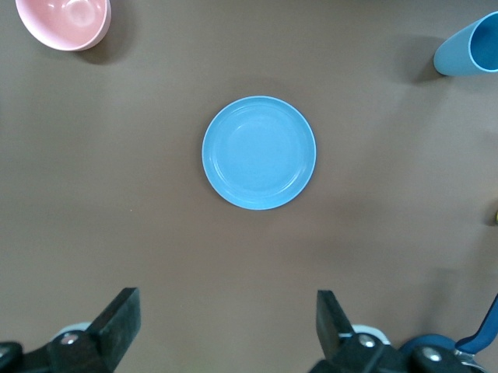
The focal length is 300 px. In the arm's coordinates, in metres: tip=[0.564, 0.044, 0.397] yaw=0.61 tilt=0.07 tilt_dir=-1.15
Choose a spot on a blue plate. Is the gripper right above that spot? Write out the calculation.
Blue plate: pixel (258, 145)
Spot straight below the gripper: (245, 181)
Offset right in the picture ≈ 0.024 m
Offset up in the picture ≈ 0.066 m
Picture right, in the arm's axes = (cos(yaw), sin(yaw)) = (cos(0.61), sin(0.61)) = (0.820, 0.573)
Picture up, in the arm's axes = (-sin(yaw), cos(yaw)) = (-0.573, 0.820)
Move = offset right × picture right + offset up × picture up = 0.024 × (0.820, 0.573) + 0.066 × (-0.573, 0.820) = (-0.018, 0.068) m
New position = tip + move = (0.564, 0.044) + (-0.018, 0.068) = (0.546, 0.112) m
Distance to move = √((-0.018)² + 0.068²) = 0.070 m
Lined up (within 0.02 m)? 0.070 ≥ 0.02, so no
